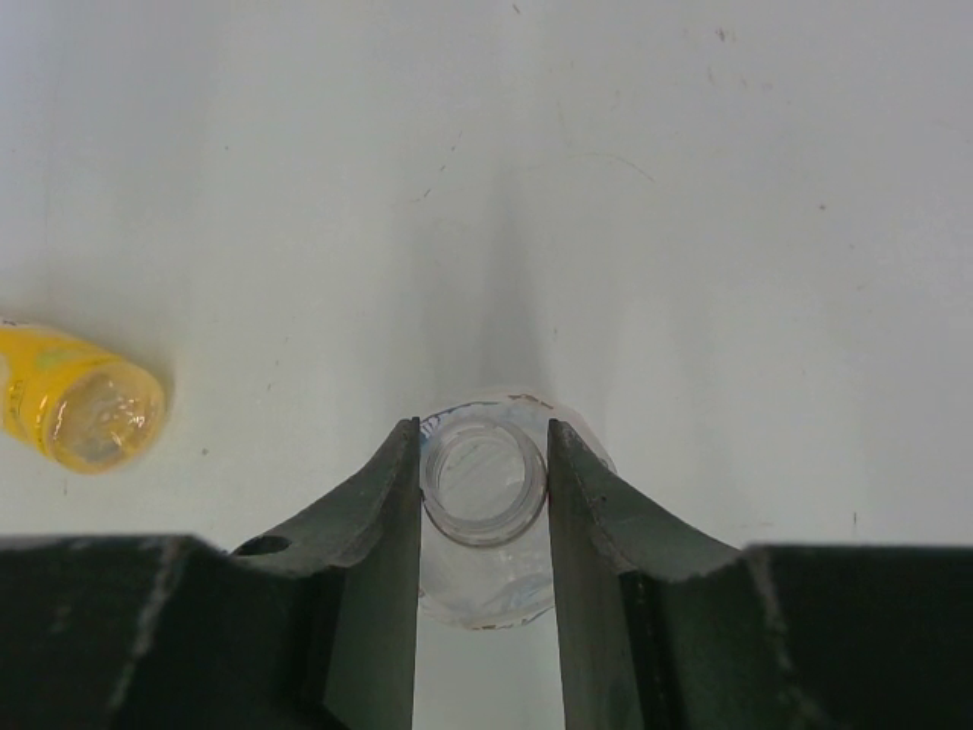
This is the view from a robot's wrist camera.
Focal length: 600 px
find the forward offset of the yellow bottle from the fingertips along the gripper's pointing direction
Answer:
10.8 centimetres
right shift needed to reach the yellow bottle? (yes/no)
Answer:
no
